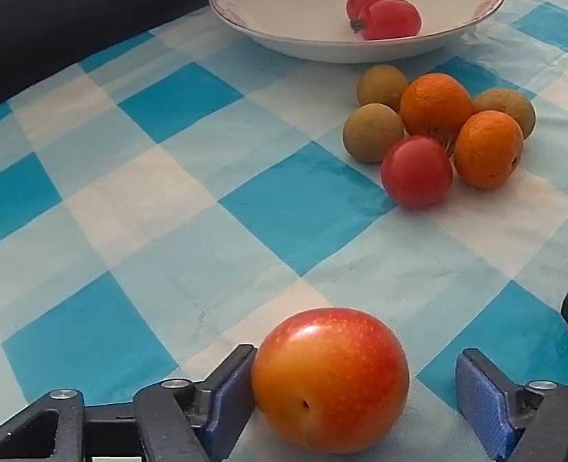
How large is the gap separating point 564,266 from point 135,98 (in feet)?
0.798

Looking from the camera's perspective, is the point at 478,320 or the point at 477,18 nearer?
the point at 478,320

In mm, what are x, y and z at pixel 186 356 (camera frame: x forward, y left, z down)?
(174, 35, 43)

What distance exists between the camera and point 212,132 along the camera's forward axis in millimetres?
257

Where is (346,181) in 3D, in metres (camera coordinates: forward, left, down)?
(0.222, -0.027, -0.021)

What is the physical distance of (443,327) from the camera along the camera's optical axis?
6.72 inches

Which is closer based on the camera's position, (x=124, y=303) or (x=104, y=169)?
(x=124, y=303)

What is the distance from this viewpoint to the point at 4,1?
291 mm

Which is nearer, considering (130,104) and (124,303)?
(124,303)

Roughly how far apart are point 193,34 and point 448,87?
195 millimetres

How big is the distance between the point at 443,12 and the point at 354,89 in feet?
0.307

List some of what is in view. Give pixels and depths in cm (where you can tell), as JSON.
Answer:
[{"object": "flowered white plate", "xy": [240, 6]}, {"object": "cherry tomato", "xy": [416, 174], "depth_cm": 19.6}, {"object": "red-orange plum", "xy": [330, 382], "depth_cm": 12.1}]

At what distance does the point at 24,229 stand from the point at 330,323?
0.552ft

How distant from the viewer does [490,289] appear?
0.584ft

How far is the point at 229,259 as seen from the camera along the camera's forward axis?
20.2 cm

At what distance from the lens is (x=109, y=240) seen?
215 millimetres

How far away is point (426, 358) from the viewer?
0.164 m

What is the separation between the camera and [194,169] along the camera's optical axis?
239 millimetres
